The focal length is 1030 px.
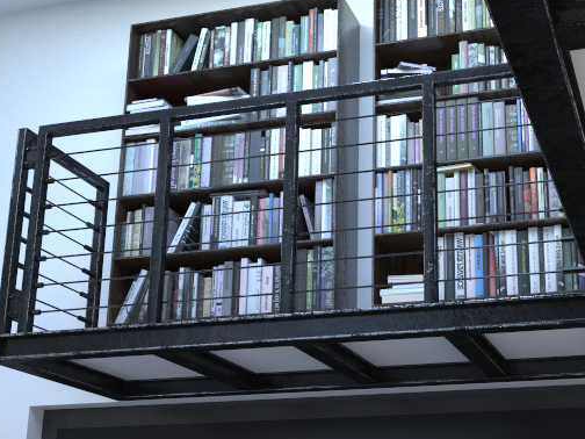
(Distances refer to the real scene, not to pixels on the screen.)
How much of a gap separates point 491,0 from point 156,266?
249 centimetres

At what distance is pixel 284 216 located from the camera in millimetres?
3594

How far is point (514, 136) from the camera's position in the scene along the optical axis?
407cm

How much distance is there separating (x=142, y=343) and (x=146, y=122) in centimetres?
85

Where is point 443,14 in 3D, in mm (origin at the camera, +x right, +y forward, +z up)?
(650, 4410, 877)

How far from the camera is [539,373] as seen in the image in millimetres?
3960

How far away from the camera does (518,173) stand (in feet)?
13.3

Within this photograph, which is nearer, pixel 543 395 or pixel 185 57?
pixel 543 395

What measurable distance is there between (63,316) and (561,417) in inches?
92.5

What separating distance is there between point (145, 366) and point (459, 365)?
4.23 feet

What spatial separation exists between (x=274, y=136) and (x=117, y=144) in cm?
100

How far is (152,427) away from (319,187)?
4.46 ft

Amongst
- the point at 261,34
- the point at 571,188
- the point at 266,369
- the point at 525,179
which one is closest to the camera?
the point at 571,188

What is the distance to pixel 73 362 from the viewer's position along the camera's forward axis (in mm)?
4225

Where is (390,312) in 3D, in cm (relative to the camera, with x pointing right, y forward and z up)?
(32, 335, -31)

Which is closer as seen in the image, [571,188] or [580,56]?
[580,56]

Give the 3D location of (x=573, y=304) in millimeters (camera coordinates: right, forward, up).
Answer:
(874, 3131, -264)

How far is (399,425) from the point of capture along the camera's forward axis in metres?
4.27

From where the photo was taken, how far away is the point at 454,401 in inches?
166

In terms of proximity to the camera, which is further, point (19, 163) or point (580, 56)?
point (19, 163)

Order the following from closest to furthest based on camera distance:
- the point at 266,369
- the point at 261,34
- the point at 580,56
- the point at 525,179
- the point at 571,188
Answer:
the point at 580,56
the point at 571,188
the point at 525,179
the point at 266,369
the point at 261,34

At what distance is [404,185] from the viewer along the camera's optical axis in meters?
4.18

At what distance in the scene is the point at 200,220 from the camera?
4564 millimetres
